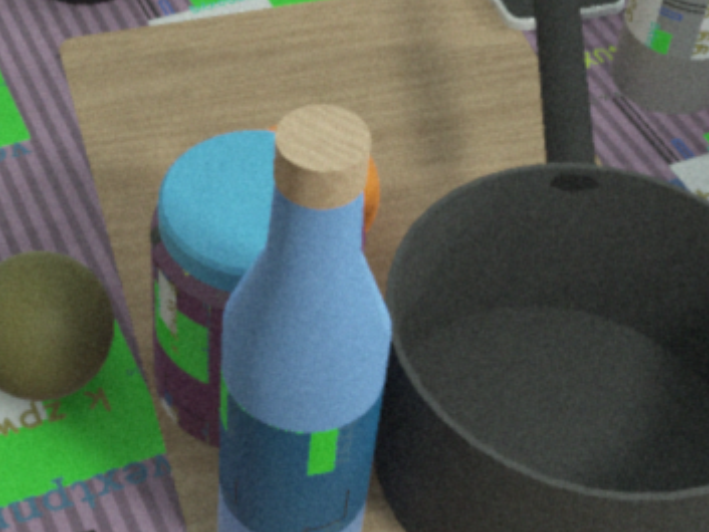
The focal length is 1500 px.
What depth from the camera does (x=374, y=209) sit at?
717 mm

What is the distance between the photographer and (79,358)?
0.64 m

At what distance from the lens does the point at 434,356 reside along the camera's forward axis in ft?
2.31

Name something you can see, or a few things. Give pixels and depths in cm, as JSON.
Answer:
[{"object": "pot", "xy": [587, 362], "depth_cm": 70.9}]

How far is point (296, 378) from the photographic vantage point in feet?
1.69
